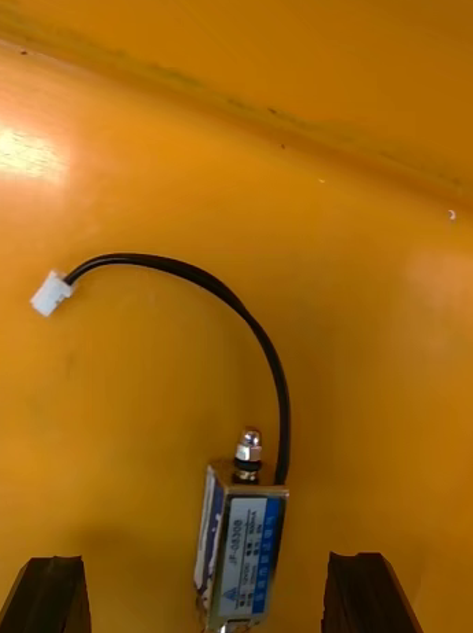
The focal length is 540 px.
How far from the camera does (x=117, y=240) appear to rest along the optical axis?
0.359 feet

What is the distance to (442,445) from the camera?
134 millimetres

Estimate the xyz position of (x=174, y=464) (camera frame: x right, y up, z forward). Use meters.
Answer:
(-0.014, -0.033, 0.118)

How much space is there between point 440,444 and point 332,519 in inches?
1.27

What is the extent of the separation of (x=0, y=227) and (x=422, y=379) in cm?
10.0

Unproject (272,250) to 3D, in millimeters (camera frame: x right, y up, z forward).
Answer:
(8, 14, 118)

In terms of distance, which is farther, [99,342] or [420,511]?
[420,511]

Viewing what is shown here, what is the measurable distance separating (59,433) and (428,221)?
0.094 m

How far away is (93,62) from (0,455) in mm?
81

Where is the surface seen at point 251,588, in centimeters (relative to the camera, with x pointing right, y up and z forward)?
(0.3, -5.5, 10.8)

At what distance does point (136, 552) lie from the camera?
11.9cm

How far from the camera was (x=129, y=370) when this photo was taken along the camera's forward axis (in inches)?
4.46

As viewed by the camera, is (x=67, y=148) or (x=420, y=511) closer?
(x=67, y=148)

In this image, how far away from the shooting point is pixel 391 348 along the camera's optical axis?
127 mm

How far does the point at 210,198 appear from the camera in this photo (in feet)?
0.370

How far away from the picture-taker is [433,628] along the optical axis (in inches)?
5.27

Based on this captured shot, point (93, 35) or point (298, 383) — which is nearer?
point (93, 35)

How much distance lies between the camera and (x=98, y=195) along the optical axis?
0.352 feet

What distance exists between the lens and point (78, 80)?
10.4cm

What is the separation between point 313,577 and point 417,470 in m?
0.036

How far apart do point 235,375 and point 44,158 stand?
6.0 centimetres
